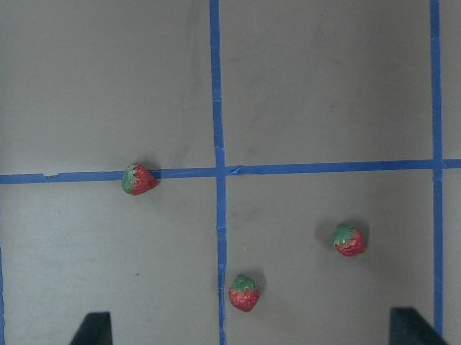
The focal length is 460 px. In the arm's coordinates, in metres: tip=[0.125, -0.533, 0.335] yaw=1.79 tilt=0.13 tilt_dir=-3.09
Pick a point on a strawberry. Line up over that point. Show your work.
Strawberry: pixel (243, 292)
Spot straight below the gripper: (221, 217)
Offset right in the image ≈ 0.021 m
Offset up in the image ≈ -0.076 m
Image right, in the arm's axes = (cos(yaw), sin(yaw)) = (cos(1.79), sin(1.79)) = (-0.217, 0.976)
Image up, in the arm's axes = (-sin(yaw), cos(yaw)) = (-0.976, -0.217)
Move = offset right × image right + offset up × image up = 0.021 × (-0.217, 0.976) + (-0.076) × (-0.976, -0.217) = (0.070, 0.037) m
Target = tip + move = (0.125, -0.533) + (0.070, 0.037) = (0.195, -0.496) m
Length of the move = √(0.070² + 0.037²) = 0.079 m
Lined up to begin with (within 0.02 m)? 0.079 ≥ 0.02, so no
